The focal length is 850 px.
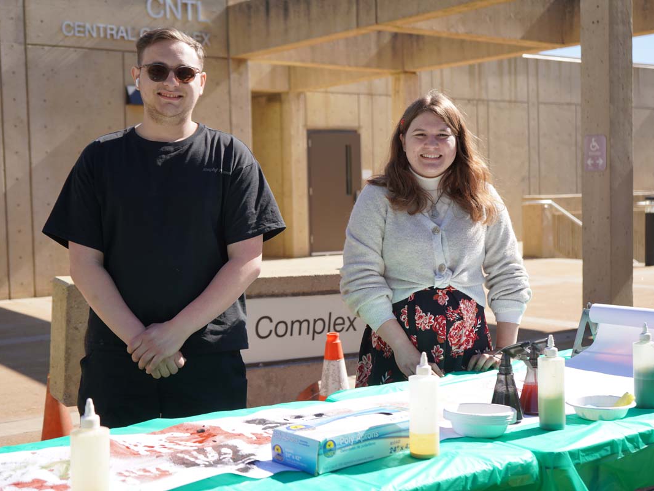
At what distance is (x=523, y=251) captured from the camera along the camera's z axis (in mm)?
18808

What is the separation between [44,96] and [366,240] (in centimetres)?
1056

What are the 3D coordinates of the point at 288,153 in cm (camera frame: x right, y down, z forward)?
(-79, -192, 1769)

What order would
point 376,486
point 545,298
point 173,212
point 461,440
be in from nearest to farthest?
point 376,486 < point 461,440 < point 173,212 < point 545,298

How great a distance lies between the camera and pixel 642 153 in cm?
2374

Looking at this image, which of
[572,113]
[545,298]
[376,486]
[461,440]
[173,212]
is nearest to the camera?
[376,486]

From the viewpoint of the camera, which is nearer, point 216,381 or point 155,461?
point 155,461

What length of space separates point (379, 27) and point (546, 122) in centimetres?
1132

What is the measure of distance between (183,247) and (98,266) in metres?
0.28

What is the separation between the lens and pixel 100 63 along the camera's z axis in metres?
13.0

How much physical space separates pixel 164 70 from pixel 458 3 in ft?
26.1

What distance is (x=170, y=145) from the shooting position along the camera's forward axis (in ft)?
9.06

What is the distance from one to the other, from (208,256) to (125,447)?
80 centimetres

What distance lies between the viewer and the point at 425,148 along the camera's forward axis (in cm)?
305

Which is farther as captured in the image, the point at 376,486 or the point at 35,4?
the point at 35,4

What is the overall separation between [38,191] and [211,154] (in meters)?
10.4

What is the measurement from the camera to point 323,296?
205 inches

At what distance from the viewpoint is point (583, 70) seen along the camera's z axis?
7760 mm

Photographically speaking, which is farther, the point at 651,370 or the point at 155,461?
the point at 651,370

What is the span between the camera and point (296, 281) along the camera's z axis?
5.05 meters

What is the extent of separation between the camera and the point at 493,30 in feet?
41.3

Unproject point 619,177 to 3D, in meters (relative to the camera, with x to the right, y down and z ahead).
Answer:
(2.66, -0.62, 7.70)

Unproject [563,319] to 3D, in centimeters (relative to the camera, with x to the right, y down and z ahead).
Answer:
(263, 82, 941)
